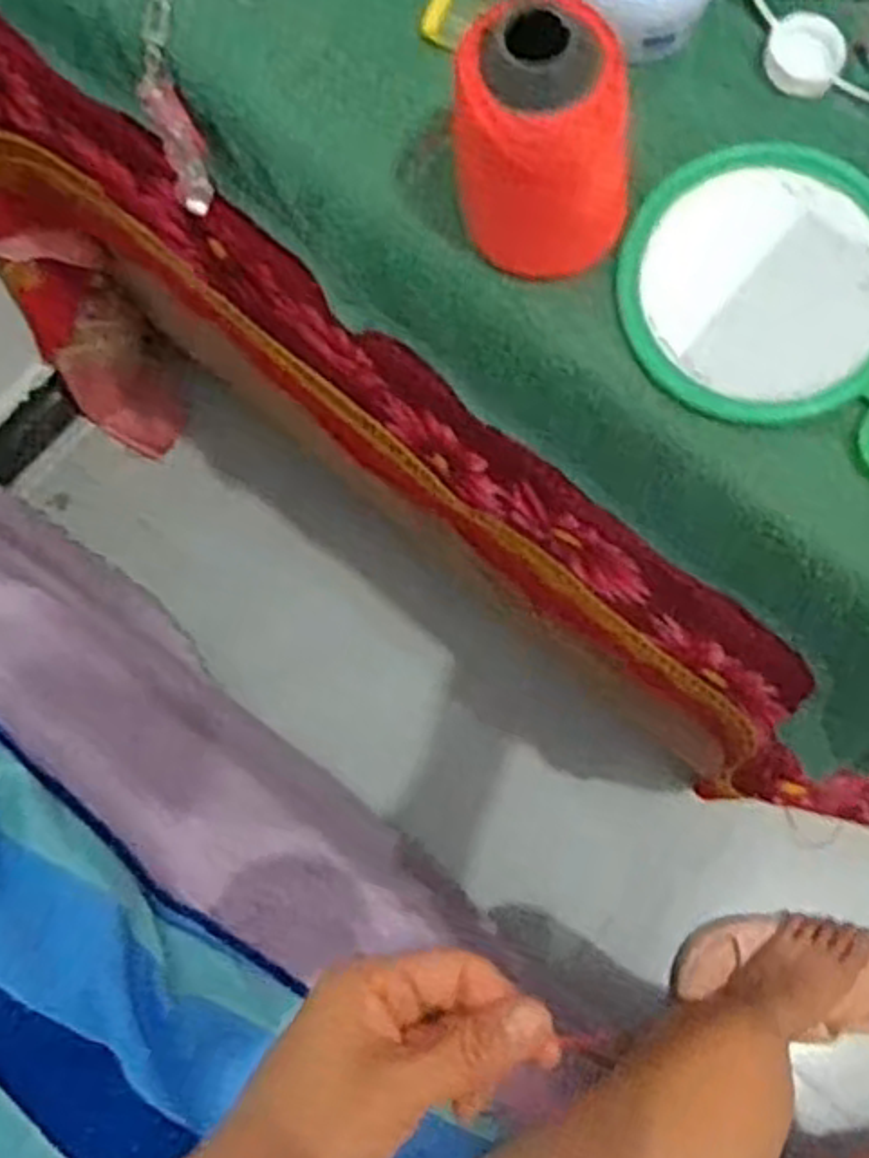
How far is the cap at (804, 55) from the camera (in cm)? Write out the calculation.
Endpoints: (804, 12), (804, 98)
Physical span ~ 3.6 cm
Apparent span = 98 - 12 = 86 px
Focal length ~ 1090 px
Distance = focal length * physical span / apparent span = 1090 * 3.6 / 86 = 45.6 cm
